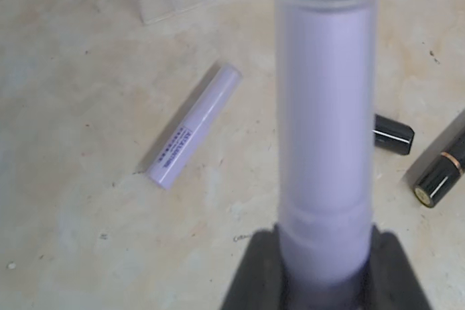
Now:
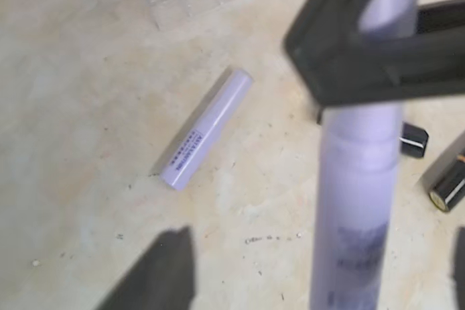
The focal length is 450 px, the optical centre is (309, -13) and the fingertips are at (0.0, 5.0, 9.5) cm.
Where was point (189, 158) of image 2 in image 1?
[177, 156]
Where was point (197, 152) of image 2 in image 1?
[185, 149]
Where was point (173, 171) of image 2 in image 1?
[160, 168]
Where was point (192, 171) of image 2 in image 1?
[180, 169]
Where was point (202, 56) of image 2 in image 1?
[188, 51]
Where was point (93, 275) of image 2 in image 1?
[75, 277]
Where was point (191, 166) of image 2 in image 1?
[178, 164]
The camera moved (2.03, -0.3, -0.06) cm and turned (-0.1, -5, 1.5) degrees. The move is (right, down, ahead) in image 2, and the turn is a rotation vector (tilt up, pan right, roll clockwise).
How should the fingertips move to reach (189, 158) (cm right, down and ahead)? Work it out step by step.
Same point in image 1: (177, 156)
Lens distortion: small
Corrected for the turn = (177, 156) rotated by (0.1, 5, -1.5) degrees = (223, 154)
Shift in x = 223 - 189 = 34 px
Pixels from centre = 223 - 309 = -86 px
Depth = (focal length * move right - pixels from centre * move ahead) / shift = (450 * 2.03 - (-86) * (-0.06)) / 34 = (913.5 - 5.16) / 34 = 908.34 / 34 = 26.7 cm
Right of the camera: about -7.2 cm
Down from the camera: about 9.5 cm
Offset = (right, down, depth) - fingertips = (-7.2, 9.5, 26.7) - (0.0, 5.0, 9.5) = (-7.2, 4.5, 17.2) cm
Between the fingers? no
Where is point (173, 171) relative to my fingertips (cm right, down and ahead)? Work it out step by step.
Same point in image 1: (160, 168)
Lens distortion: small
Corrected for the turn = (160, 168) rotated by (0.1, 5, -1.5) degrees = (207, 166)
Shift in x = 207 - 173 = 34 px
Pixels from centre = 207 - 309 = -102 px
Depth = (focal length * move right - pixels from centre * move ahead) / shift = (450 * 2.03 - (-102) * (-0.06)) / 34 = (913.5 - 6.12) / 34 = 907.38 / 34 = 26.7 cm
Right of the camera: about -8.1 cm
Down from the camera: about 10.2 cm
Offset = (right, down, depth) - fingertips = (-8.1, 10.2, 26.7) - (0.0, 5.0, 9.5) = (-8.1, 5.2, 17.2) cm
Between the fingers? no
